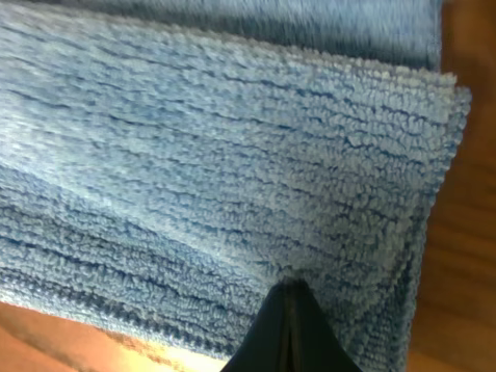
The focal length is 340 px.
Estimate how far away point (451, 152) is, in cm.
9.6
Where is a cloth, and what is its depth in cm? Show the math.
Location: (194, 164)
Edge pixels: (160, 341), (216, 33)
Apparent size = sqrt((216 - 160)^2 + (341 - 33)^2) = 313 px
Actual size: about 9.9 cm
Depth = focal length * actual size / apparent size = 340 * 9.9 / 313 = 10.8 cm
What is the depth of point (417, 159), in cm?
9.7
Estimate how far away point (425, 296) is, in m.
0.101
